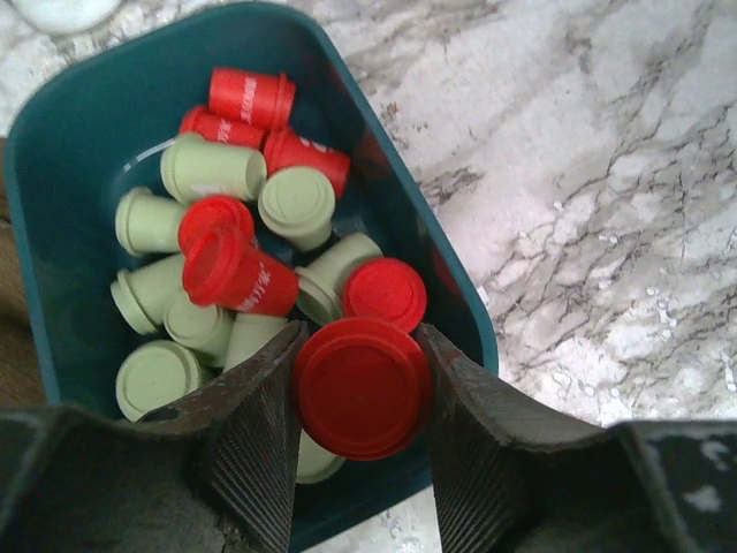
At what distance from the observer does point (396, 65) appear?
0.286 meters

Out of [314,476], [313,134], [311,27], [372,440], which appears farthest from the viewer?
[313,134]

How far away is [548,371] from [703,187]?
13.6 cm

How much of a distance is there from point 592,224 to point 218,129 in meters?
0.208

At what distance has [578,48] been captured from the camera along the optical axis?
279mm

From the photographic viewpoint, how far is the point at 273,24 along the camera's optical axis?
9.00 inches

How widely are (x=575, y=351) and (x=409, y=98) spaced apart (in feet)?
0.575

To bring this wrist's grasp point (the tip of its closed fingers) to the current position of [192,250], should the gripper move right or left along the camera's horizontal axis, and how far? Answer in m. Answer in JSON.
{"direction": "left", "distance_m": 0.069}

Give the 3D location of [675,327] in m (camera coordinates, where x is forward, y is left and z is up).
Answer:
(0.220, -0.152, -0.024)

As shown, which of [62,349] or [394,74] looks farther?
[394,74]

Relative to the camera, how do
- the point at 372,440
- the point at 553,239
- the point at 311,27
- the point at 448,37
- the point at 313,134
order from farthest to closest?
the point at 448,37 > the point at 313,134 > the point at 553,239 > the point at 311,27 > the point at 372,440

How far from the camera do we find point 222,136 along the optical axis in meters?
0.241

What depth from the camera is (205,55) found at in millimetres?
241

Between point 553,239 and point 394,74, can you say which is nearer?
point 553,239

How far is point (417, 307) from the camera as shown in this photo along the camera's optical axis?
191 millimetres

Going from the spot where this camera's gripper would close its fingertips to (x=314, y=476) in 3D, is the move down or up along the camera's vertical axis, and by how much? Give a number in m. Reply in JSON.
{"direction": "down", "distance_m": 0.060}

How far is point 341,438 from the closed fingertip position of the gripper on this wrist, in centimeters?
4.1

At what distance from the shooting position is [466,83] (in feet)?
0.911

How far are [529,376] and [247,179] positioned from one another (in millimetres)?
166

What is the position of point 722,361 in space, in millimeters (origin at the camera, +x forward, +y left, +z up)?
(214, -170, -40)

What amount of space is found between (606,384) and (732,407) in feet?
0.184

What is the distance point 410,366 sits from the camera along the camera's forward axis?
11.8 centimetres

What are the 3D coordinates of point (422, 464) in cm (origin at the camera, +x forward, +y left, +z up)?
(16.2, -1.9, -6.7)

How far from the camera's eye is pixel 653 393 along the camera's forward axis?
0.693 feet

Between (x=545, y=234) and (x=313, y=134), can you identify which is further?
(x=313, y=134)

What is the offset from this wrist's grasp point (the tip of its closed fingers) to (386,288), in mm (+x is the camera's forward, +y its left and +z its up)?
(43, -14, 14)

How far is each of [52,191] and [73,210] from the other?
0.013 m
